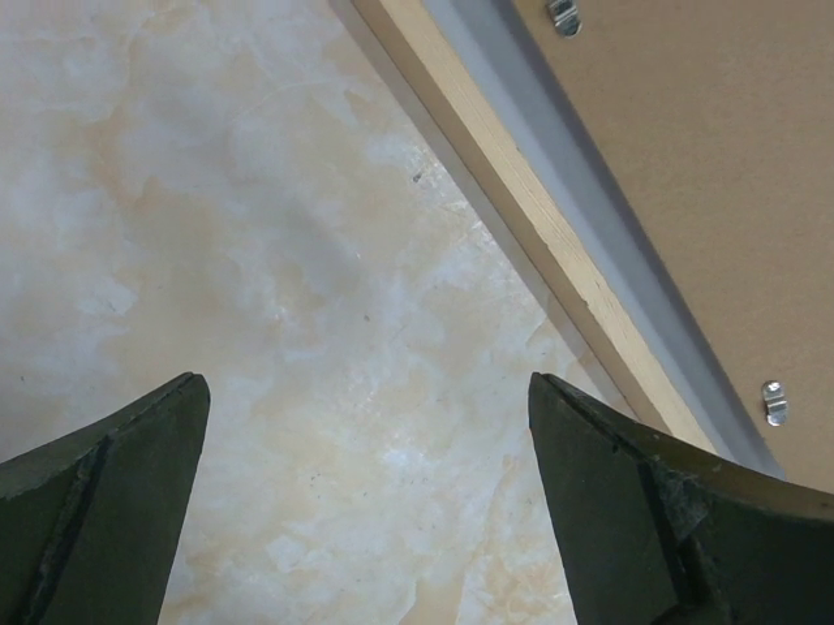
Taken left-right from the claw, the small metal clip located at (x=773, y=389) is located 8 inches right.
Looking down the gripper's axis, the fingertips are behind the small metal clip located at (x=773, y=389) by 3 inches.
